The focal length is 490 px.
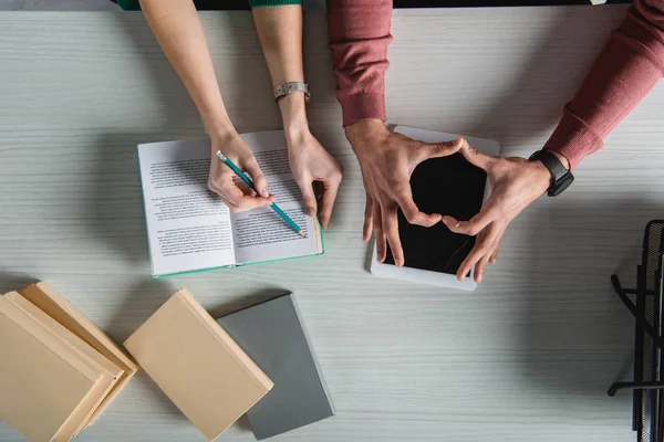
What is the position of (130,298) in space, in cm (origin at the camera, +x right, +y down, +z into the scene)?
(-36, 14, 87)

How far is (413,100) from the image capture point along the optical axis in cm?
86

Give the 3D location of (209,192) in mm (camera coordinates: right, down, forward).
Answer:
(-212, -49, 852)

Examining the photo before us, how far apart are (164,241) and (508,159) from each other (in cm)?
59

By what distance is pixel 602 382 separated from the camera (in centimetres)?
87

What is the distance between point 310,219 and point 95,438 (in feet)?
1.82

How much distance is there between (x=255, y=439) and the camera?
35.1 inches

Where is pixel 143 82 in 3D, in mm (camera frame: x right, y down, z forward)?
(-330, -243, 860)

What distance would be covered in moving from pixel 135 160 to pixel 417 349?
0.60 metres

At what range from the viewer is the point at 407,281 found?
868 millimetres

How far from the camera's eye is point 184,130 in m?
0.87

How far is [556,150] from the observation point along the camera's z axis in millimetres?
809

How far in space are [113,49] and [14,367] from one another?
1.81 ft

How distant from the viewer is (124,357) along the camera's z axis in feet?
2.78

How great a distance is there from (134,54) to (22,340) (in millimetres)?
506

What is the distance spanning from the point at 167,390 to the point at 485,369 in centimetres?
56

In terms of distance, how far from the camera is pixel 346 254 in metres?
0.87

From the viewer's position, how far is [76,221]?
2.83 feet
